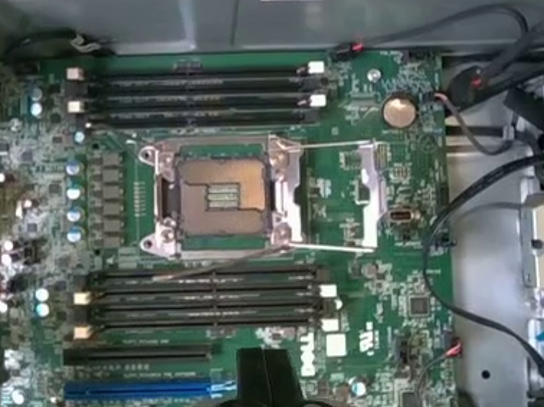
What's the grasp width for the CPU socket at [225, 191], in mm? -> The CPU socket at [225, 191] measures 88 millimetres across.
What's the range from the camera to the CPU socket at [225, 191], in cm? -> From the viewpoint of this photo, the CPU socket at [225, 191] is 35.7 centimetres away.
